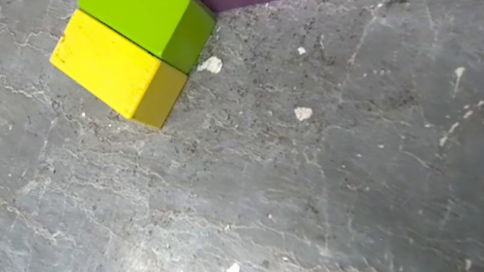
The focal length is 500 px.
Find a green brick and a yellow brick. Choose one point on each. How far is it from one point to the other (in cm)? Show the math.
Green brick: at (143, 9), depth ~ 23.8 cm
Yellow brick: at (138, 84), depth ~ 23.0 cm
Gap across the image ~ 3.3 cm
Depth gap = 23.8 - 23.0 = 0.8 cm
Straight-line distance = sqrt(gap across the image**2 + depth gap**2) = sqrt(3.3**2 + 0.8**2) = 3.4 cm
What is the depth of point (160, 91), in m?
0.238
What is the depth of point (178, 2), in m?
0.231
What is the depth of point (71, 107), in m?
0.281
